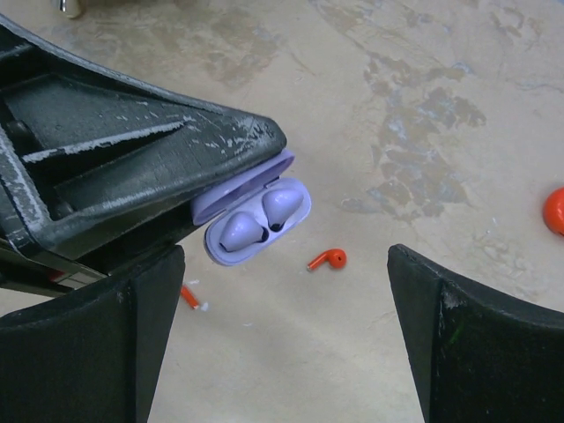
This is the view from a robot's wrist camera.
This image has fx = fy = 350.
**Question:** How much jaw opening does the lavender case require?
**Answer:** Just about 4.5 cm.

